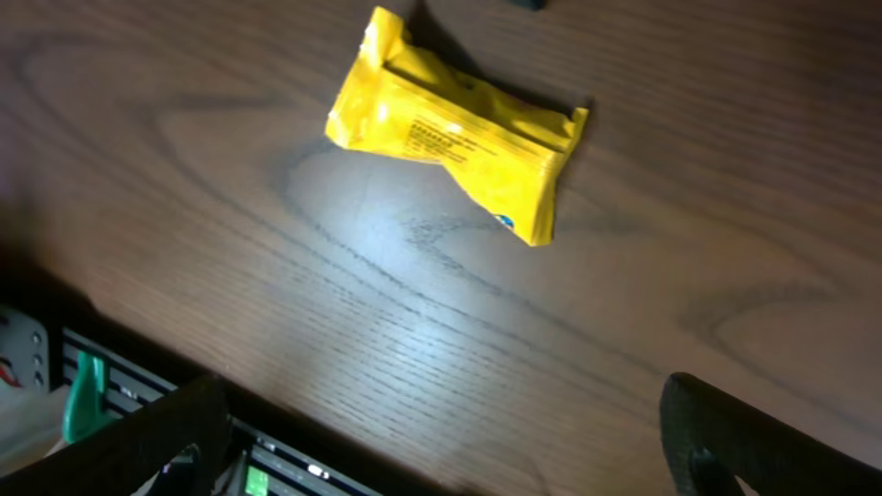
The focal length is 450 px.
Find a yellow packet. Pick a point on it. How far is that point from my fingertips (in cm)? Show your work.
Where the fingertips would meet: at (436, 409), depth ≈ 9.5 cm
Yellow packet: at (415, 112), depth ≈ 19.1 cm
Forward = object depth - fingertip depth = 19.1 - 9.5 = 9.6 cm
Right of the fingertips ≈ -0.9 cm
Down from the fingertips ≈ -9.2 cm
Total distance = sqrt(forward^2 + right^2 + down^2) = sqrt(9.6^2 + (-0.9)^2 + (-9.2)^2) = 13.3 cm
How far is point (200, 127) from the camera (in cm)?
26.4
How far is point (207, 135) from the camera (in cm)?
26.4
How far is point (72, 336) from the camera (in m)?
0.327
